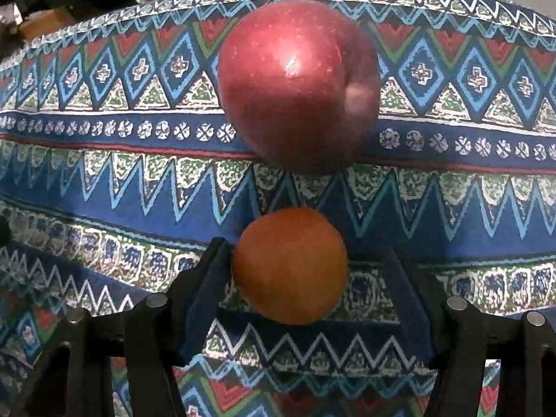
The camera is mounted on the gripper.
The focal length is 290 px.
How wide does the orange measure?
4.3 cm
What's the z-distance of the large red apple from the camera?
That's 8.8 cm.
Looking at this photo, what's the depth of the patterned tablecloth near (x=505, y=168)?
Depth: 13.4 cm.
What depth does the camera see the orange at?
Estimated at 9.5 cm.
